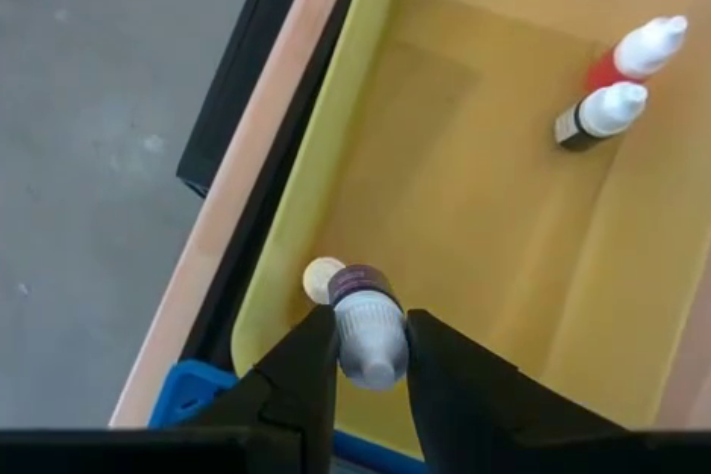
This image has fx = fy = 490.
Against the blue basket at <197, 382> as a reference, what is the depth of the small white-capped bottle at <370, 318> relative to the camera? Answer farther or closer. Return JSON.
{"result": "closer"}

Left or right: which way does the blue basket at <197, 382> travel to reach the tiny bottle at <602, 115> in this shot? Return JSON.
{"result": "right"}

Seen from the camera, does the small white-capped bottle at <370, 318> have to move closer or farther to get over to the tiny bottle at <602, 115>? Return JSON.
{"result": "farther"}

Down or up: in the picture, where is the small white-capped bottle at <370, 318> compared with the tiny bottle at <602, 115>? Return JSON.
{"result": "down"}

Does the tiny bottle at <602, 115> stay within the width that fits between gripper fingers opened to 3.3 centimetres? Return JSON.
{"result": true}

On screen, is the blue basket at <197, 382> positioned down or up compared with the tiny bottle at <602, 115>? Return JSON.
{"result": "down"}

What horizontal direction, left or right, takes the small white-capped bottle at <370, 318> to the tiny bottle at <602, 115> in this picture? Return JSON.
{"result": "right"}

